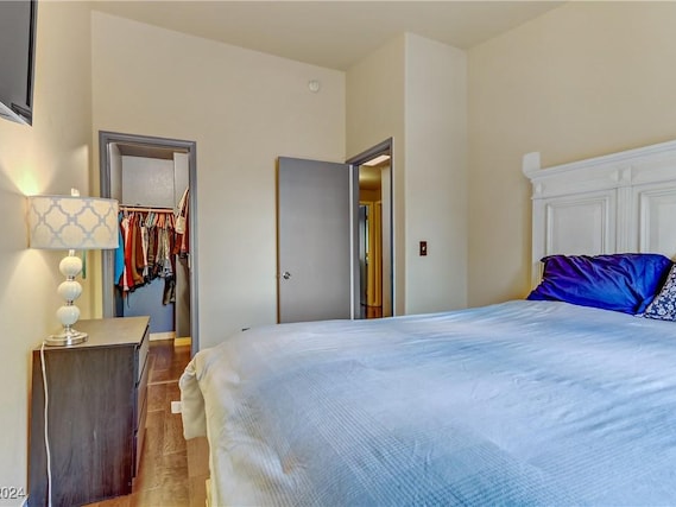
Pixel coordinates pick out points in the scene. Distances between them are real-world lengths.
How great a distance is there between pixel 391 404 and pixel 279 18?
3025 mm

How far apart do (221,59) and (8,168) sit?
242 cm

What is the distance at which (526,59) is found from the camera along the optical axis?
2.80 m

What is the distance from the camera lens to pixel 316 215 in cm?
362

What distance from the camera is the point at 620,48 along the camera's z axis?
2259mm

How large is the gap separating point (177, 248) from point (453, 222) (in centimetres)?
326

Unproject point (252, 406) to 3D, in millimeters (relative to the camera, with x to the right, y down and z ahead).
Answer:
(-213, 382, 930)

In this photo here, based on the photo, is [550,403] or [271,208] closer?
[550,403]

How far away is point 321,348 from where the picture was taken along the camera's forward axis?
4.04 ft

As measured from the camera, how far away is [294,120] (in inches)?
143

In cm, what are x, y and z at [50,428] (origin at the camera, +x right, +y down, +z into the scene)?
(-120, 73, 155)

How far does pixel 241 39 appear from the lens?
3231 mm

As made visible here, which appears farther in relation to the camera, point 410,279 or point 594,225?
point 410,279

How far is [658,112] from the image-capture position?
82.2 inches

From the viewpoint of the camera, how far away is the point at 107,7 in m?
2.82

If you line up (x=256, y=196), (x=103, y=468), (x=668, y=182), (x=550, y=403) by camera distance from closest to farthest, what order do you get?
1. (x=550, y=403)
2. (x=103, y=468)
3. (x=668, y=182)
4. (x=256, y=196)

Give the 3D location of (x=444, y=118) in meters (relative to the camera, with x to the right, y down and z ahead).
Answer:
(0.91, -1.15, 3.18)

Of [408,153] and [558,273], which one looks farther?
[408,153]

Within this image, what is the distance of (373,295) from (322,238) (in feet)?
11.8

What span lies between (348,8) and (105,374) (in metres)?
2.78

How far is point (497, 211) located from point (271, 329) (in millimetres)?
2265

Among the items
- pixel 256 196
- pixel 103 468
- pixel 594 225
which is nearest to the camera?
pixel 103 468

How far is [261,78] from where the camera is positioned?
3.49 m
